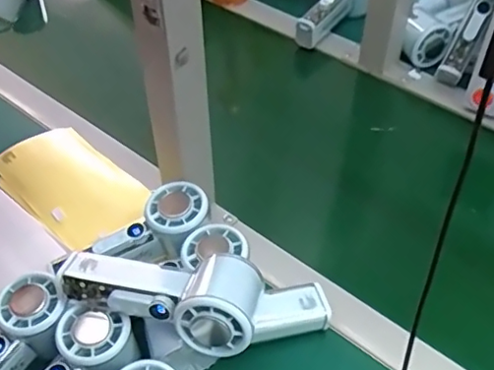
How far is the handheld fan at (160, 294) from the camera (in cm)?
43.7
